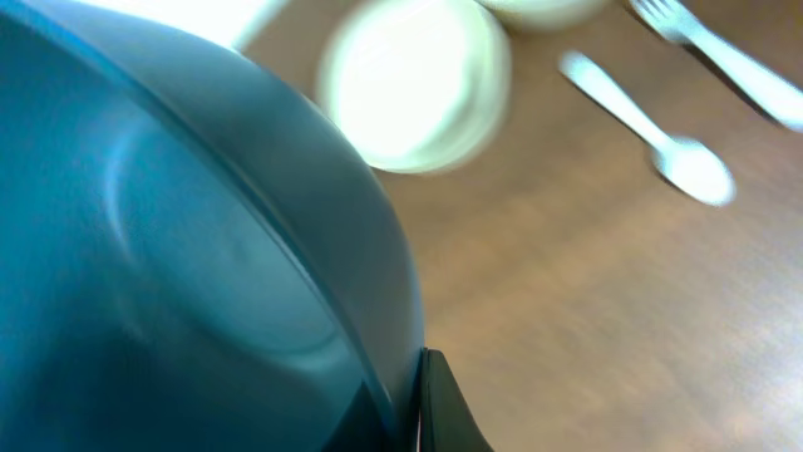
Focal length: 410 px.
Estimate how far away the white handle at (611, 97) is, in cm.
35.1
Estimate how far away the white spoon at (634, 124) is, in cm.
32.0
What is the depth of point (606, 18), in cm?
35.1
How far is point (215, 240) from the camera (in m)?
0.13
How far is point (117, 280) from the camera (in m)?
0.14
